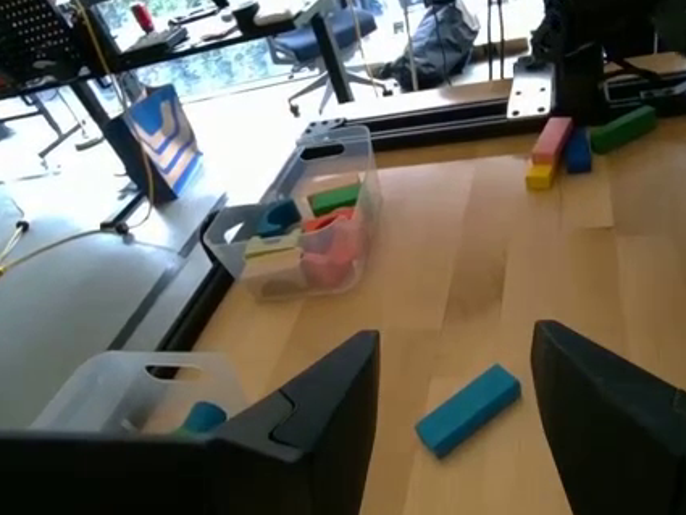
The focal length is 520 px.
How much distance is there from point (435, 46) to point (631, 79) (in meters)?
2.357

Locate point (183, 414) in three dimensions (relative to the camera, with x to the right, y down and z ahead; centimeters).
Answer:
(-12.5, 12.4, 42.3)

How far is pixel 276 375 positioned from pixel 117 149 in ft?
8.909

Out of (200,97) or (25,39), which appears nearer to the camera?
(25,39)

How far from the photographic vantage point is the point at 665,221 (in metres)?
0.433

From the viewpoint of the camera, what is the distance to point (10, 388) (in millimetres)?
2040

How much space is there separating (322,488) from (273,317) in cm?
45.3

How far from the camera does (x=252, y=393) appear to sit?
1.456 ft

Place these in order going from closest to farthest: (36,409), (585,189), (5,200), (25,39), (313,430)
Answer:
(313,430) < (585,189) < (36,409) < (25,39) < (5,200)

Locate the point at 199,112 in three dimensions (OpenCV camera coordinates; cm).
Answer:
(-98.3, -100.3, 369.9)

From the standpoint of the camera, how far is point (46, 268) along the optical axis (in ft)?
8.883

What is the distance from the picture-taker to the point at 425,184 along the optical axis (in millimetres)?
601

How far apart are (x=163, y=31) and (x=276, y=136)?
38.16 inches

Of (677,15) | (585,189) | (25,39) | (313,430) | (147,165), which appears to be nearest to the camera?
(313,430)

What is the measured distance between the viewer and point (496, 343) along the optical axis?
0.398 m

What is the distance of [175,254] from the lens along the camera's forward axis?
243.5 cm

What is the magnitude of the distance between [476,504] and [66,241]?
3006 millimetres

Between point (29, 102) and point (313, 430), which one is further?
point (29, 102)

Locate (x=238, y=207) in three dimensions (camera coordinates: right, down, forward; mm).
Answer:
(-120, -58, 617)

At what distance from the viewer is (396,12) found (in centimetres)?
313.3

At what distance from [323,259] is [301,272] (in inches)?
1.09

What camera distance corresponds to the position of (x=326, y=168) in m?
0.700

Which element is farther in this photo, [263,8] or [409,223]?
[263,8]
